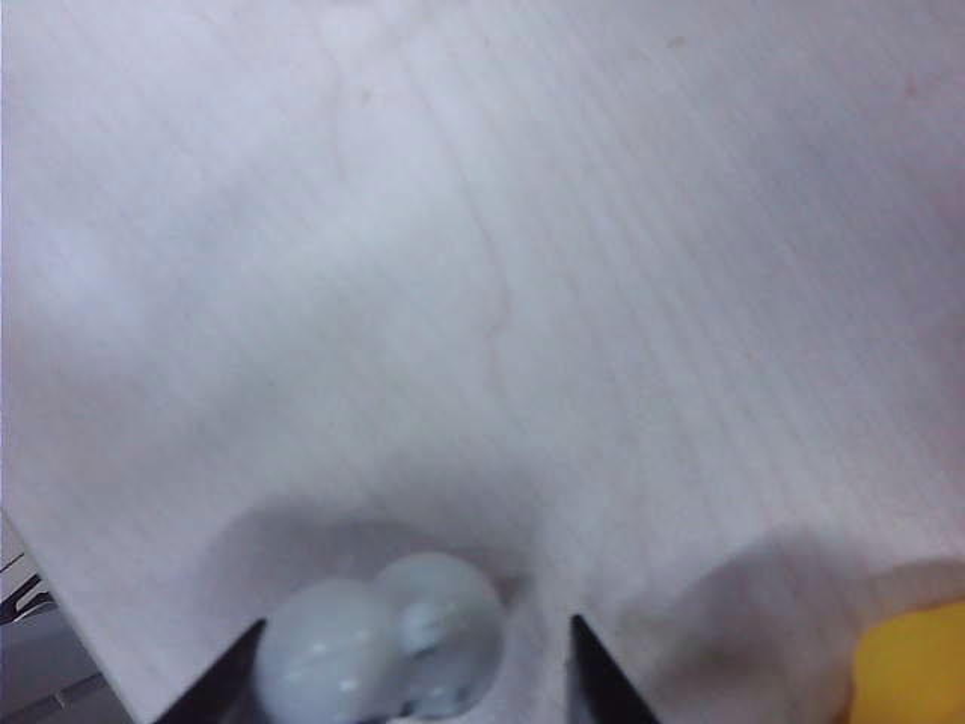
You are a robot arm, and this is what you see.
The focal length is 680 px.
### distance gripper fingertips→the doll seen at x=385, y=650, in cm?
0.9 cm

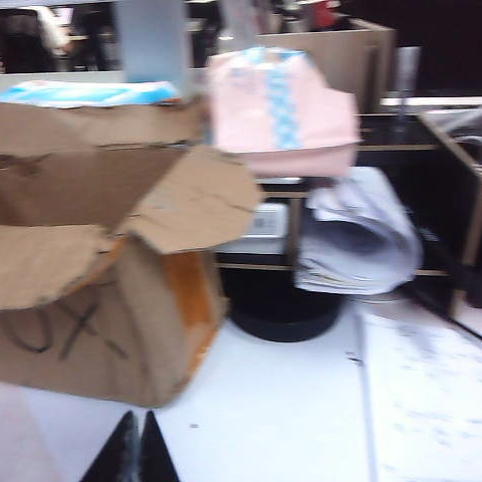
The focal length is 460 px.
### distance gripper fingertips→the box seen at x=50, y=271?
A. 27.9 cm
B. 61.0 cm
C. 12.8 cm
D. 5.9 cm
C

